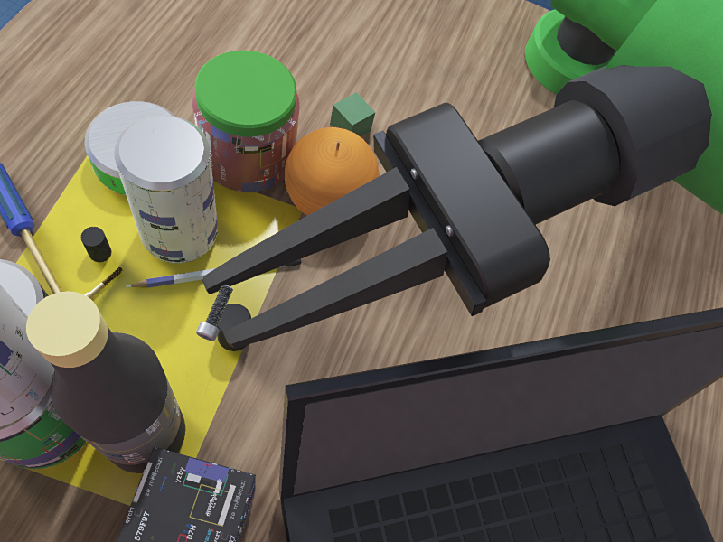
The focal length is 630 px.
Q: Estimate the real-world distance between pixel x=319, y=470 and the bolt @ x=104, y=284. Report lengths in centimeters.
A: 24.4 cm.
Q: I need to know: is the can @ x=169, y=186 nearer the camera than the bolt @ x=104, y=284 is? Reply YES or NO.
A: YES.
Q: What distance separates pixel x=578, y=422 from the camera, in centimeters?
A: 48.0 cm.
Q: What's the camera depth reading for the jar @ x=247, y=118, in centimeters?
A: 50.4 cm.
Q: How far is pixel x=162, y=81 from where the picture was taken, in centimeters?
A: 62.7 cm.
